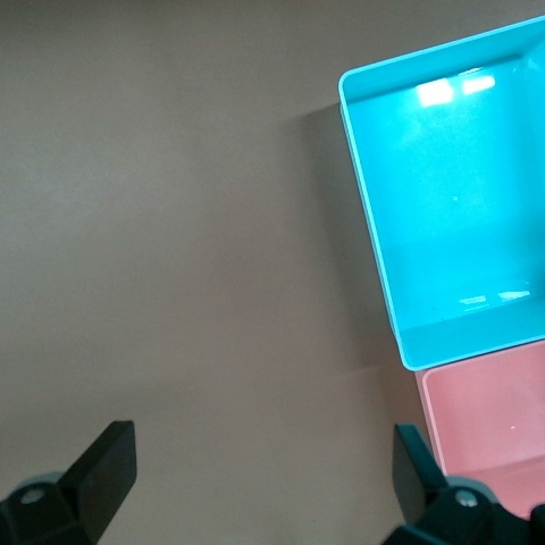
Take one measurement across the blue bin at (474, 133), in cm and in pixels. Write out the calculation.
True size ≈ 31.8 cm
Opposite edges: (457, 41), (527, 341)
Apparent size = sqrt((527 - 457)^2 + (341 - 41)^2) = 308 px
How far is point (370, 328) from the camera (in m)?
0.572
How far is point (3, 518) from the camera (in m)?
0.100
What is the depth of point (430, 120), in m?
0.526
